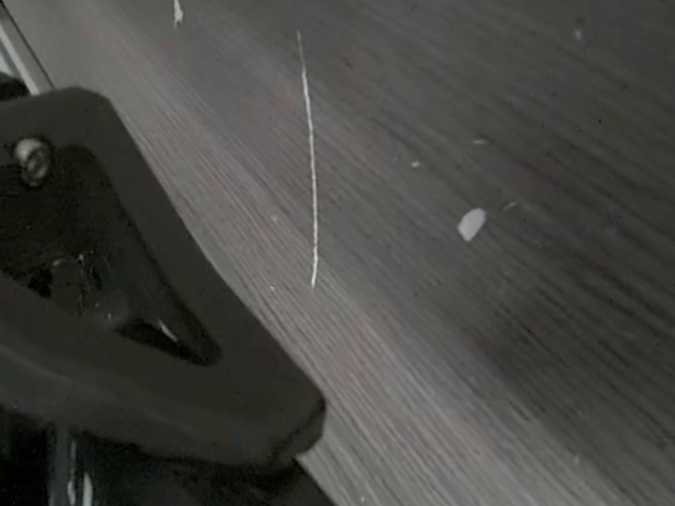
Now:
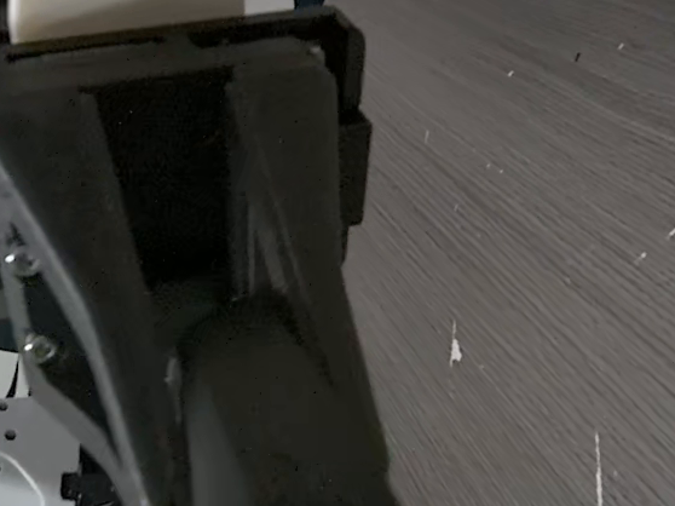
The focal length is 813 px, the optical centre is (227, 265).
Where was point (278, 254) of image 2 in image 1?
moved
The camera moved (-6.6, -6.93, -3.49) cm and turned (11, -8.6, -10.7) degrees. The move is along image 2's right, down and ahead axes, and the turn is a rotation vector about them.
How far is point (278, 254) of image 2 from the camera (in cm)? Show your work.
In image 1: it moved, so can't triangulate
Depth ≈ 13.9 cm
